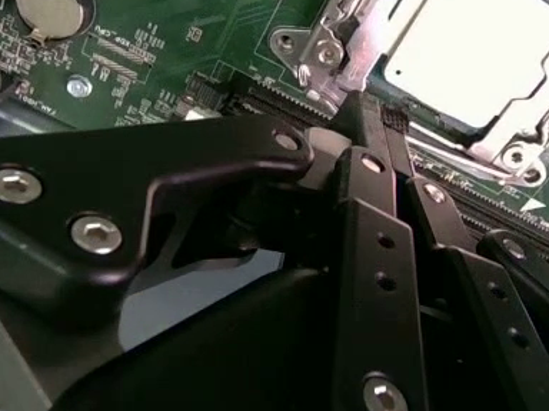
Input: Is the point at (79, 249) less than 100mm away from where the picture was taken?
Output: Yes
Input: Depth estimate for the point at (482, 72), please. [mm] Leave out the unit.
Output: 159
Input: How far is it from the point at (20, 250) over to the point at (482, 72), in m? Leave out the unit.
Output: 0.135
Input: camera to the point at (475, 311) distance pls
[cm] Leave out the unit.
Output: 8.6
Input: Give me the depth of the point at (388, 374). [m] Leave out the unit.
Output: 0.068
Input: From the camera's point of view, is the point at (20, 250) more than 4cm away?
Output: Yes
